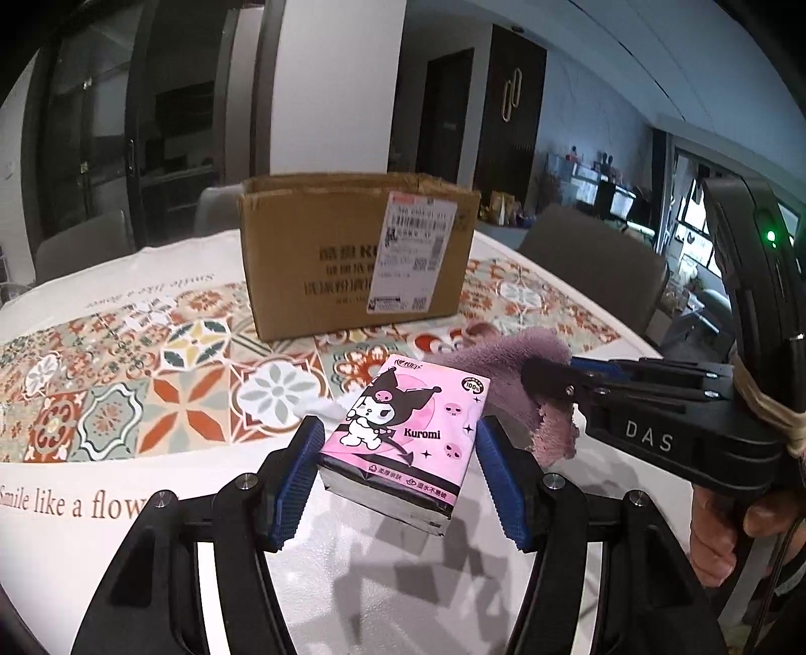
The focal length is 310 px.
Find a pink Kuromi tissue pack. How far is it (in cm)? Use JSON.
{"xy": [398, 456], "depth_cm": 10.6}
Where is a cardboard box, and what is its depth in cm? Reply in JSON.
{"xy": [312, 244], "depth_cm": 25.1}
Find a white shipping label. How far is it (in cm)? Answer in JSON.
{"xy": [418, 223], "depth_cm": 27.7}
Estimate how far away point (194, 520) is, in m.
0.061
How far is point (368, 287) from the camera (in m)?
0.300
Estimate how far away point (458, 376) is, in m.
0.141
